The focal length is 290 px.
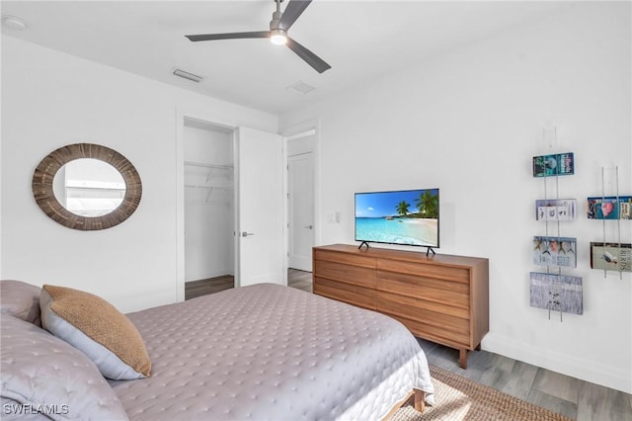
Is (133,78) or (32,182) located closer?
(32,182)

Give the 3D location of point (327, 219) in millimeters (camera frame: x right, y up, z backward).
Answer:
(151, -125, -3879)

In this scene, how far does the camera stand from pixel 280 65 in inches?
118

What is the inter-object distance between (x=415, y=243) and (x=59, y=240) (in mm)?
3304

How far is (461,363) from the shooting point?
2.29m

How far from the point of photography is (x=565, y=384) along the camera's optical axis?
2.07 m

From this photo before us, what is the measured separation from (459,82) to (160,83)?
319 centimetres

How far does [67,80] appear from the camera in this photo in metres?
2.75

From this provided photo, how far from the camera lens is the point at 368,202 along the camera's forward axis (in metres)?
3.16

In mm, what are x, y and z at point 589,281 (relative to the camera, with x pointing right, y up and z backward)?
(1974, -511, -2109)

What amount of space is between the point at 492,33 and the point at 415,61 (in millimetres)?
683

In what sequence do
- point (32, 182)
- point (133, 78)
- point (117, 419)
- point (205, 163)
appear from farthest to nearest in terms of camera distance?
point (205, 163) > point (133, 78) > point (32, 182) > point (117, 419)

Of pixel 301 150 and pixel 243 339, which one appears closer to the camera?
pixel 243 339

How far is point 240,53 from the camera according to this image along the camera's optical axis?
277cm

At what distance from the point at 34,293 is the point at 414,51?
3.27 meters

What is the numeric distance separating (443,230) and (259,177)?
2491mm

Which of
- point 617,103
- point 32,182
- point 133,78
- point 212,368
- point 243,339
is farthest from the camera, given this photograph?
point 133,78

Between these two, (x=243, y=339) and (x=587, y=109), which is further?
(x=587, y=109)

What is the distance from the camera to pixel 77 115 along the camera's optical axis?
9.18 feet

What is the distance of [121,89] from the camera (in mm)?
3059

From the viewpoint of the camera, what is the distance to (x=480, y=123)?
2.60 meters

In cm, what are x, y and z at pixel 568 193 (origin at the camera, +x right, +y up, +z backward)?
(188, 13, -218)

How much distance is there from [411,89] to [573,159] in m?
1.56
